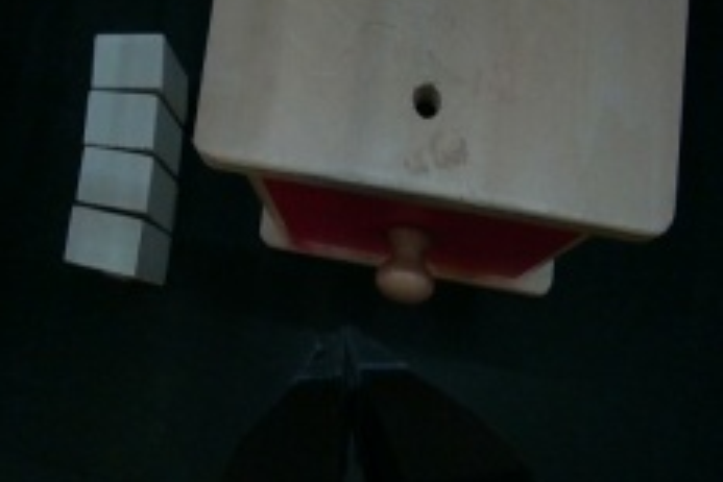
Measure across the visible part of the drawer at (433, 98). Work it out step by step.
Actual size ≈ 15.0 cm
Edge pixels: (198, 98), (680, 98)
Size in the image = 680 − 198 = 482 px
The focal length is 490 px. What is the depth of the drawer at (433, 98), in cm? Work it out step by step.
Distance = focal length × actual size / size in the image = 490 × 15.0 / 482 = 15.2 cm
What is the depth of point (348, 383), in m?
0.119
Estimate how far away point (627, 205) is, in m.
0.147
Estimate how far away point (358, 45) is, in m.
0.159
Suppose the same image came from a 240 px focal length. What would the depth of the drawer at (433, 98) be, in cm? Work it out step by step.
Distance = focal length × actual size / size in the image = 240 × 15.0 / 482 = 7.5 cm
